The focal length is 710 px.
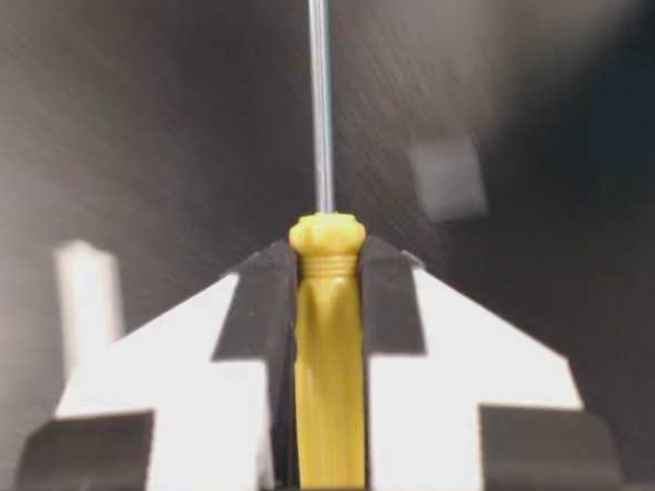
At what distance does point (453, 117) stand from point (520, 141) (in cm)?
2.2

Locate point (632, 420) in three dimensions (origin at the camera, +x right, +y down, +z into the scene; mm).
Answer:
(90, 52, 210)

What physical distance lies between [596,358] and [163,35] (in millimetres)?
167

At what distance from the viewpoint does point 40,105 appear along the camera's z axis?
22.0cm

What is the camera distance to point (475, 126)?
8.92 inches

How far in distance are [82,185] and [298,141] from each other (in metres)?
0.068

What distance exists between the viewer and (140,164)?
0.218 m

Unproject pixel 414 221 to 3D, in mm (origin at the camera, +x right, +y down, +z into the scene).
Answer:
(26, -7, 219)

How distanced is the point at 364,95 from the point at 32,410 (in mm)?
138

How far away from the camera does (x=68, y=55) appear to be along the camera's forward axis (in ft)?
0.733

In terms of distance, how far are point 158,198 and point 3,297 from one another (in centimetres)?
5.4

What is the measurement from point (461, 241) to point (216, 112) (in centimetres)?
8.6

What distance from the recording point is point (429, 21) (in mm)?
234

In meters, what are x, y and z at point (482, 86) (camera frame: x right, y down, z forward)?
(0.049, -0.051, 0.230)

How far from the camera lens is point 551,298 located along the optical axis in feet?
0.709

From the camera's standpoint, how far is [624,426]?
0.209 metres

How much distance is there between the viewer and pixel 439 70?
230 mm

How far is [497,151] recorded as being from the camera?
22.5 cm
